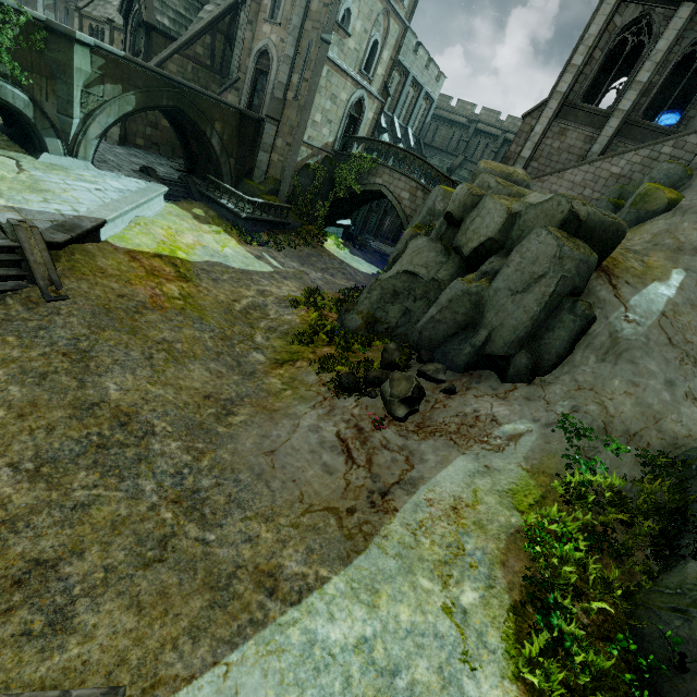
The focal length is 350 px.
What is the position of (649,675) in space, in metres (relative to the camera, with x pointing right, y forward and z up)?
(4.01, 4.64, -4.36)

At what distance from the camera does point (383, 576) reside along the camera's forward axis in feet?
18.5

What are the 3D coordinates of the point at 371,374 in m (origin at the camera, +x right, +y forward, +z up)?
(0.65, 9.74, -0.72)

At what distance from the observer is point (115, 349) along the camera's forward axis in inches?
327

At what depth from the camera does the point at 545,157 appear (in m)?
20.7

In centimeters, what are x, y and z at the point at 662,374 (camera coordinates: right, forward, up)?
(750, 832, -61)

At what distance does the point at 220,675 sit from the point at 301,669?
3.24ft

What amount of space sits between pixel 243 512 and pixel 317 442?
7.24ft

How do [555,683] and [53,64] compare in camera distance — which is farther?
[53,64]

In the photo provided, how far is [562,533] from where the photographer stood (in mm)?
5664

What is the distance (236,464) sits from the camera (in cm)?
731

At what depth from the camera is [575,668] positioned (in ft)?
15.7

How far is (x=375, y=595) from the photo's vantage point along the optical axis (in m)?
5.41

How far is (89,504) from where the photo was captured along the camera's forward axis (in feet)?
17.9

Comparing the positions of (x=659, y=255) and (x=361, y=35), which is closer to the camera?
(x=659, y=255)

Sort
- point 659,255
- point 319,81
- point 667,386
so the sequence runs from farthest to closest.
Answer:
point 319,81
point 659,255
point 667,386

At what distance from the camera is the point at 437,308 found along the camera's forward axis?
1035cm

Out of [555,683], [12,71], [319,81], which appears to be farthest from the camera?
[319,81]

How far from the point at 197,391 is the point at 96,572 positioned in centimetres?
445

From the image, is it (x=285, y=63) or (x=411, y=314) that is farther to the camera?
(x=285, y=63)

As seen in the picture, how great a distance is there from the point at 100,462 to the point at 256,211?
18937 mm

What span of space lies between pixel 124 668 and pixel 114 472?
293 cm

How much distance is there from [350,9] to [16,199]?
20.3 metres
